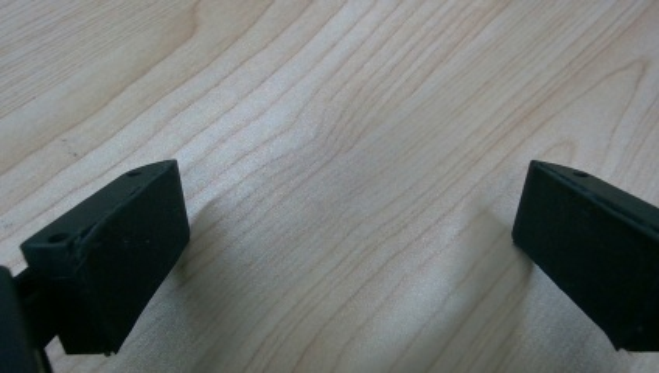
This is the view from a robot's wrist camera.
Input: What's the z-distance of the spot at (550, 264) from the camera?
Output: It's roughly 7.5 cm from the lens.
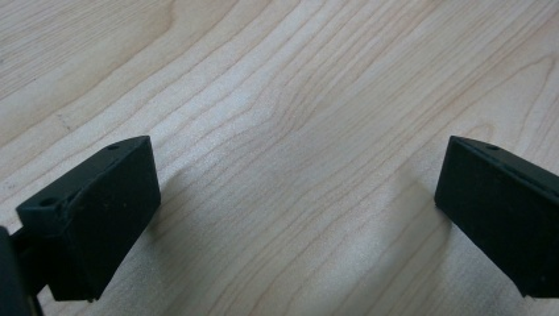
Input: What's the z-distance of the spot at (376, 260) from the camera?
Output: It's roughly 9.1 cm from the lens.
